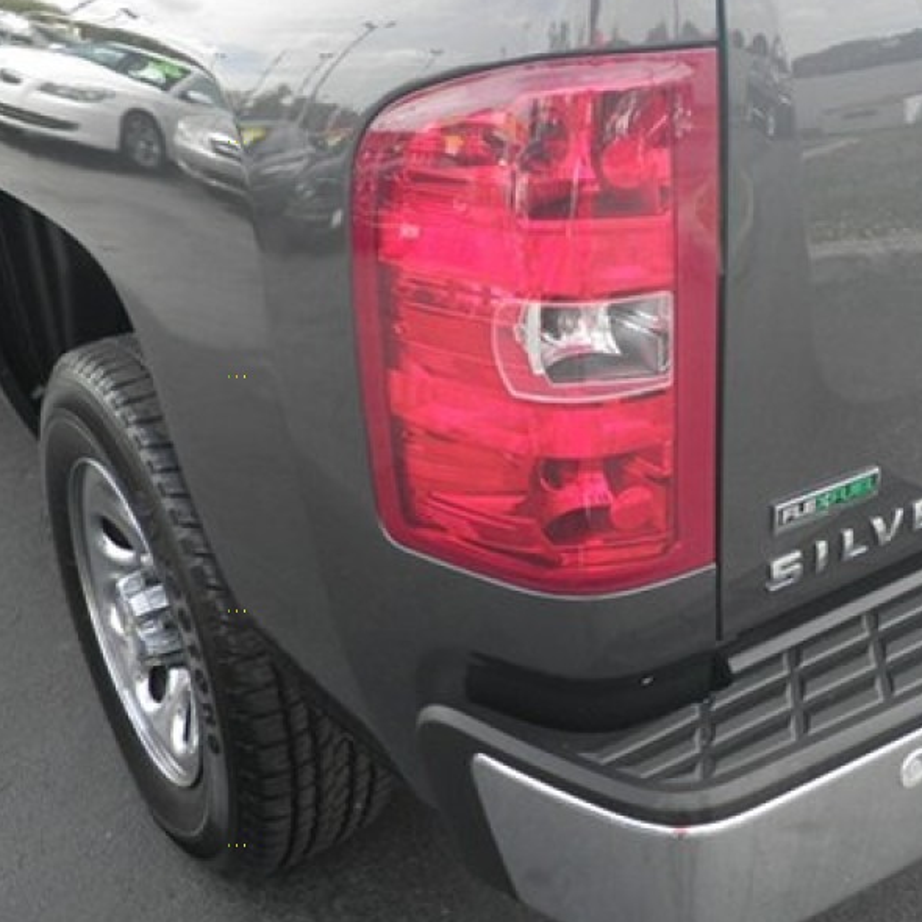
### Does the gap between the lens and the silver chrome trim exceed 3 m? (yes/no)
No

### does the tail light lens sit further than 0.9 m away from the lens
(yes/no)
Yes

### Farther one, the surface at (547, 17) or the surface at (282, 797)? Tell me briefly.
The surface at (282, 797) is deeper.

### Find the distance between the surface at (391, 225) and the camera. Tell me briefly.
Its depth is about 1.76 m.

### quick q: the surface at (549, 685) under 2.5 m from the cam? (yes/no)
Yes

